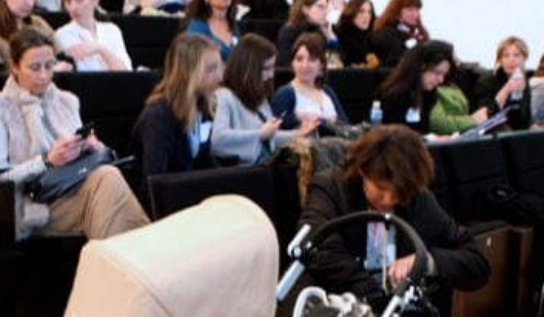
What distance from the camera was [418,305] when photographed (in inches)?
95.1

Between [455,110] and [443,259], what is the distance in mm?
2673

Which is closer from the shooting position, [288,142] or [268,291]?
[268,291]

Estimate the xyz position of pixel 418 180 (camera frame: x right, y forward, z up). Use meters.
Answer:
(0.44, 2.91, -0.07)

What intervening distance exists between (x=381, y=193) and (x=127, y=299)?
50.6 inches

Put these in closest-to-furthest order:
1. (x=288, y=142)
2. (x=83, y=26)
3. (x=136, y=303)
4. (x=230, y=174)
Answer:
(x=136, y=303) → (x=230, y=174) → (x=288, y=142) → (x=83, y=26)

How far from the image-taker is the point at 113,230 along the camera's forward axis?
10.7 feet

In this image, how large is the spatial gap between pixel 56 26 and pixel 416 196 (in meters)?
2.59

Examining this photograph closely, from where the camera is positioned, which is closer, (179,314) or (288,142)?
(179,314)

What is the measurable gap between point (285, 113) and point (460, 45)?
3948 millimetres

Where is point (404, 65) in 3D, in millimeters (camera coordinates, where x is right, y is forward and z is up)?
(730, 5358, 516)

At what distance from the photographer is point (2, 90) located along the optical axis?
3.68 metres

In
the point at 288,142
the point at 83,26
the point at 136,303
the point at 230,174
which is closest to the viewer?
the point at 136,303

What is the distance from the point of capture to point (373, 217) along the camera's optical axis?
7.55ft

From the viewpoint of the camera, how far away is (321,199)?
292 cm

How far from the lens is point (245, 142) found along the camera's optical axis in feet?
12.7

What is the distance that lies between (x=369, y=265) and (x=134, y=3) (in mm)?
3733

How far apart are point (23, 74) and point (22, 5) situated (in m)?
0.92

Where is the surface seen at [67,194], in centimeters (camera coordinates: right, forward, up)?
(-71, 335, -13)

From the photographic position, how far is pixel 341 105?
5.09 m

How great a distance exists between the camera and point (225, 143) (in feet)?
12.7

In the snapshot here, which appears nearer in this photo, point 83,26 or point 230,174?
point 230,174

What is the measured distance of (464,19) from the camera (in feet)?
26.1
